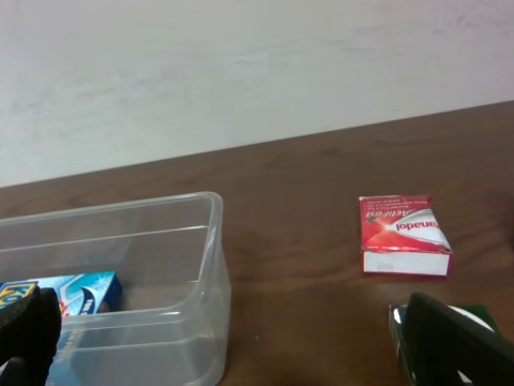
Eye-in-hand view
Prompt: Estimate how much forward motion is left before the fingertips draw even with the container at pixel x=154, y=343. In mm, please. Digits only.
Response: 81

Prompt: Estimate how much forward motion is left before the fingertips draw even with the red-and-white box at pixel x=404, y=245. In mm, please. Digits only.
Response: 178

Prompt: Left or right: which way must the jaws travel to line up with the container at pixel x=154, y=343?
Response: left

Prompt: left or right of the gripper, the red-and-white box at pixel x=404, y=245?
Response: right

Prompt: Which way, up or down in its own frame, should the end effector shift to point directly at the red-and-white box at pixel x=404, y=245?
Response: down

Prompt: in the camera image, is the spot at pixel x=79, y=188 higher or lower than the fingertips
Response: higher

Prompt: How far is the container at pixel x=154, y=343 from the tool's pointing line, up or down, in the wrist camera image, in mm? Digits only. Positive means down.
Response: 100

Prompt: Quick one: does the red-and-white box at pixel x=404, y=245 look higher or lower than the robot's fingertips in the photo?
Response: higher

